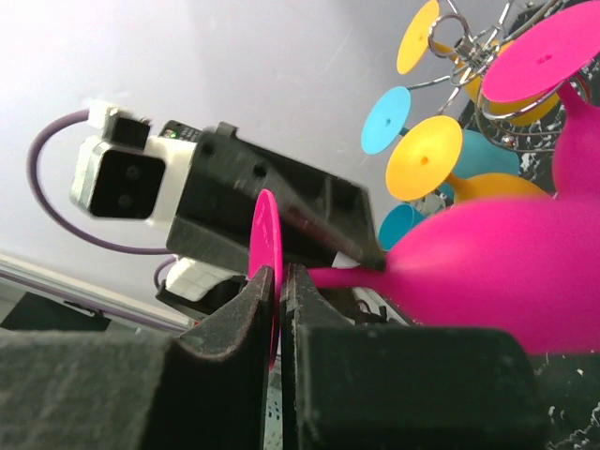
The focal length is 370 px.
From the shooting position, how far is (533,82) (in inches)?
8.51

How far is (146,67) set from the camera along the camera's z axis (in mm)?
719

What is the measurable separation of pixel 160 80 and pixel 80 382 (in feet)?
2.66

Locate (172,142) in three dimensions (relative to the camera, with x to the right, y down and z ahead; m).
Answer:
(-0.084, -0.056, 0.240)

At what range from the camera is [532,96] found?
21.2 cm

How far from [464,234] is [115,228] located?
2.602ft

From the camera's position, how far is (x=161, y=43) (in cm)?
71.3

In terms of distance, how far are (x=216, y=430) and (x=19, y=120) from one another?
861 millimetres

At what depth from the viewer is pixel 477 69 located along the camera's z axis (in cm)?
30.7

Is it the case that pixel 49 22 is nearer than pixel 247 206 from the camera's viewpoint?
No

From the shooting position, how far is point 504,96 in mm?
228

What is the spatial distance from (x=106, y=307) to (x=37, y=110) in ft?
1.37

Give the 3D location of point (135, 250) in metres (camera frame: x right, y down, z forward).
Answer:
(-0.363, 0.049, 0.807)

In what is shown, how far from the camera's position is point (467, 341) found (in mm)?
34

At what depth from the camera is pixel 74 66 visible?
0.69 m

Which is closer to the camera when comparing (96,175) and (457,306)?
(457,306)

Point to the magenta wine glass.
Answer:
(487, 272)

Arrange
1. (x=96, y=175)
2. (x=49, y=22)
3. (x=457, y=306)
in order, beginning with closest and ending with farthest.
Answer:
(x=457, y=306) < (x=96, y=175) < (x=49, y=22)
